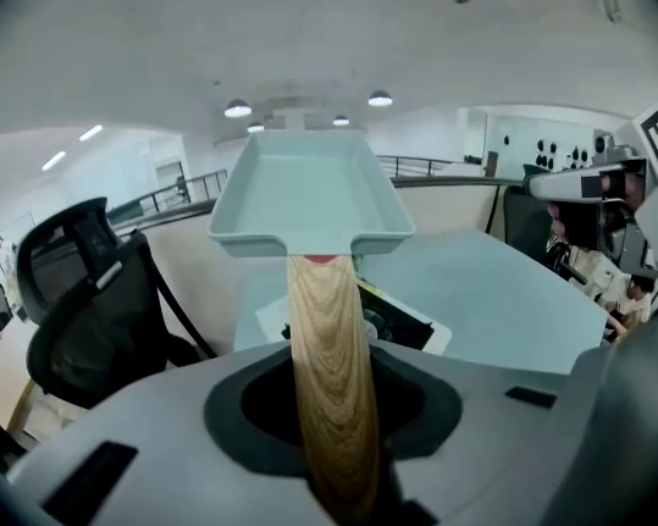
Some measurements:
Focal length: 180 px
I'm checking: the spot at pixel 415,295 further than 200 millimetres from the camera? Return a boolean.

true

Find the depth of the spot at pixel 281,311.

39.5 centimetres

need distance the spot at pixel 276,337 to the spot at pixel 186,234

53.6 centimetres

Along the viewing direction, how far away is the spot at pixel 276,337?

34.1 centimetres

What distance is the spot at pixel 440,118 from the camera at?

324.0 centimetres

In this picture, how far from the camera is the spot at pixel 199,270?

65.8 centimetres

